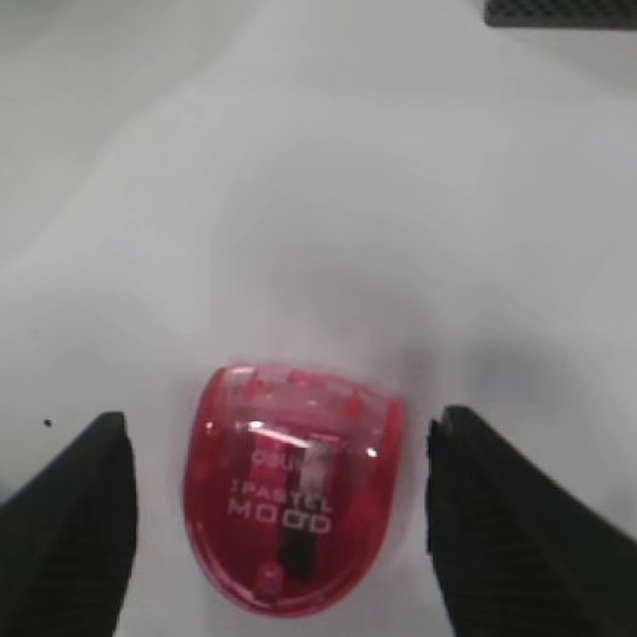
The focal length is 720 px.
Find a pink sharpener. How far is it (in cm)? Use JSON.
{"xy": [297, 485], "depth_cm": 12.1}
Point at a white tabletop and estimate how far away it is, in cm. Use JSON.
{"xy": [399, 219], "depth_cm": 13.9}
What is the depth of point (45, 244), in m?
0.151
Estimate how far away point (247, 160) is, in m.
0.144
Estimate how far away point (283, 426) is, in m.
0.124
